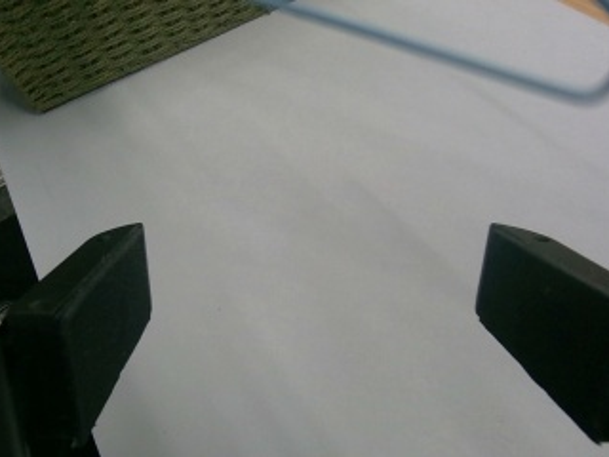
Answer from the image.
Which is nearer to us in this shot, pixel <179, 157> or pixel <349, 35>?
pixel <179, 157>
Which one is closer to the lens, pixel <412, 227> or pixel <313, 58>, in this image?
pixel <412, 227>
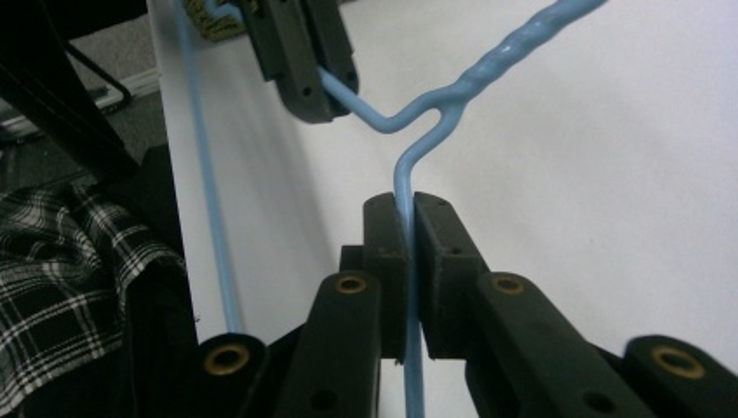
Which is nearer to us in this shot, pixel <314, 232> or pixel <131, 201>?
pixel <314, 232>
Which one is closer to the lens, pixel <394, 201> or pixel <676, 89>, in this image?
pixel <394, 201>
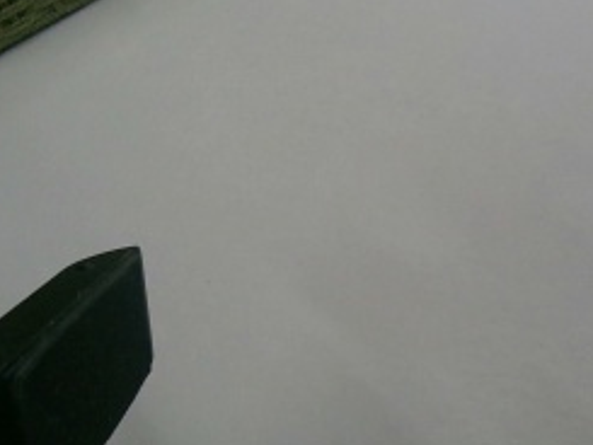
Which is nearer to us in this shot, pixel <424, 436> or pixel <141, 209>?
pixel <424, 436>
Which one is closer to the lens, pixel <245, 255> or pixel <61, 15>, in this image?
pixel <245, 255>
